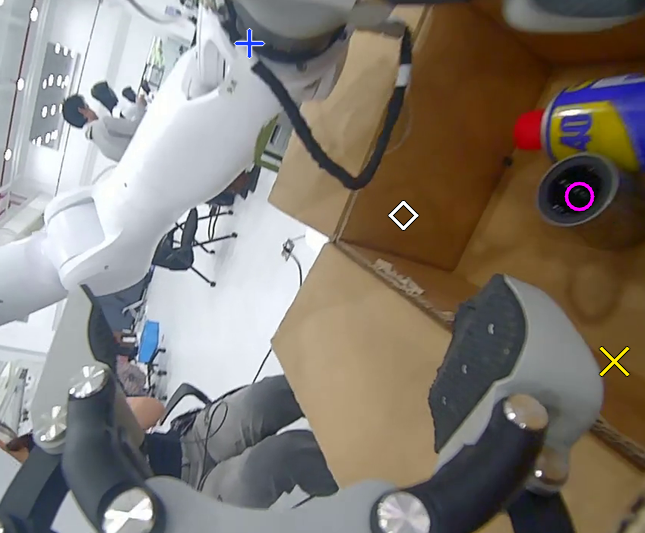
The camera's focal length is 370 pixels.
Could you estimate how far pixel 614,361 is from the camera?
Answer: 26.7 centimeters
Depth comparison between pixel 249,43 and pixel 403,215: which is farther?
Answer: Pixel 403,215
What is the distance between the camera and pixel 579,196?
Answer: 26.0 centimeters
